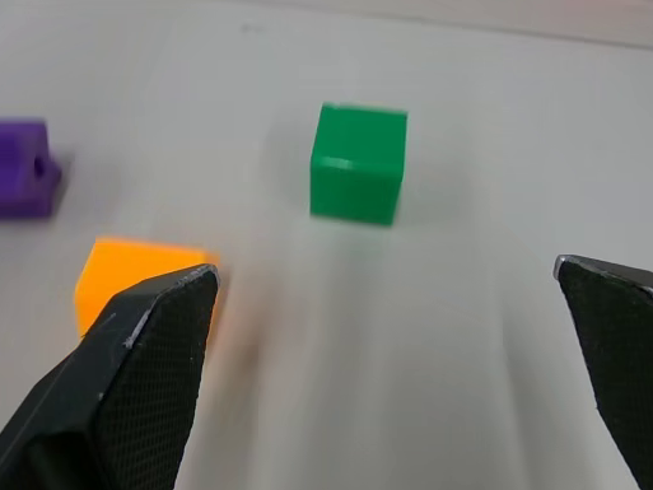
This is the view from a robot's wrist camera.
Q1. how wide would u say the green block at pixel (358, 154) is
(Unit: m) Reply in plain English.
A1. The width of the green block at pixel (358, 154) is 0.027 metres.

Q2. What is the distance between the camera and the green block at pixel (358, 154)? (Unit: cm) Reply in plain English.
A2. Along the camera's viewing axis, the green block at pixel (358, 154) is 15.2 centimetres out.

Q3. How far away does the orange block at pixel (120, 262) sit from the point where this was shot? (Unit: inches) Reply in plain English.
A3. In camera coordinates, the orange block at pixel (120, 262) has a depth of 5.0 inches.

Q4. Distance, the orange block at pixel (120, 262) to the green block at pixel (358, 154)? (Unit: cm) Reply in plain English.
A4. A straight line from the orange block at pixel (120, 262) to the green block at pixel (358, 154) would be 7.4 centimetres long.

